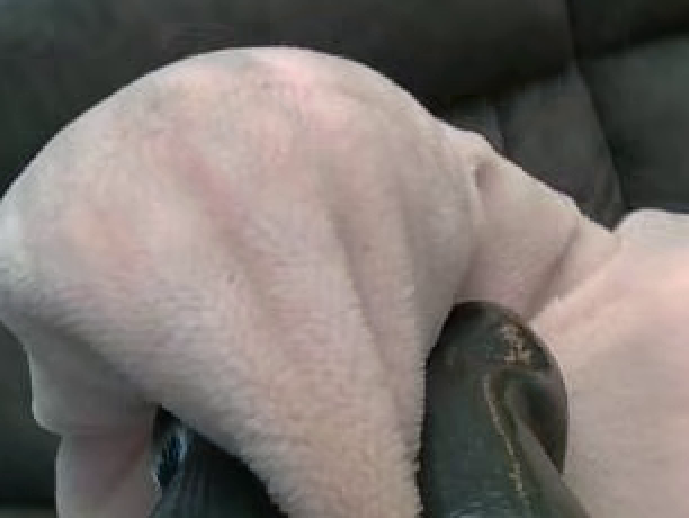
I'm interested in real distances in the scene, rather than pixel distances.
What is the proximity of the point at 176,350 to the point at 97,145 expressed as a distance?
2.0 centimetres

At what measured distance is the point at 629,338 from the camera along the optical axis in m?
0.107

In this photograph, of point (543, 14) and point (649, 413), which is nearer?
point (649, 413)

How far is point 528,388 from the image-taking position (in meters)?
0.076

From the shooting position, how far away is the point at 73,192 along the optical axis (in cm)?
7.1

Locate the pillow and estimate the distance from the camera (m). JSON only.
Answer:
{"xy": [293, 266], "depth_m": 0.066}

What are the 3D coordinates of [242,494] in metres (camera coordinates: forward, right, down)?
(0.060, -0.007, 0.016)

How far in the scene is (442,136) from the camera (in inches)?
3.71

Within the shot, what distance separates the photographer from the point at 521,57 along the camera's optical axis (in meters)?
0.845

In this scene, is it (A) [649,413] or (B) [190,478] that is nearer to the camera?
(B) [190,478]

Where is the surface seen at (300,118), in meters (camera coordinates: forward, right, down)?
(0.075, -0.004, -0.012)

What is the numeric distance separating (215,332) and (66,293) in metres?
0.013

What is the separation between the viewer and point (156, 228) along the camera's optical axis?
67mm

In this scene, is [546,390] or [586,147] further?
[586,147]

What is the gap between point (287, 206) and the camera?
69 mm

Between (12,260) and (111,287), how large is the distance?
0.035 ft

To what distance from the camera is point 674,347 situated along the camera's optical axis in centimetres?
10.5
